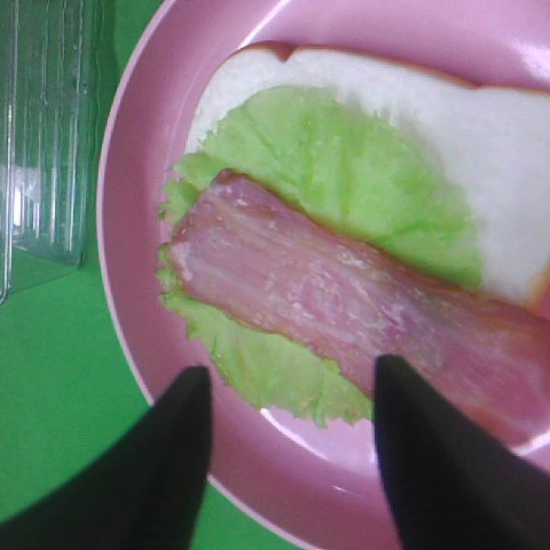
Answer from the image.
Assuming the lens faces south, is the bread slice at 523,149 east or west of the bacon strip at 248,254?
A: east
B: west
B
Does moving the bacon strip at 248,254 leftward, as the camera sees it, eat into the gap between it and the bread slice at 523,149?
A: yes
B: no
B
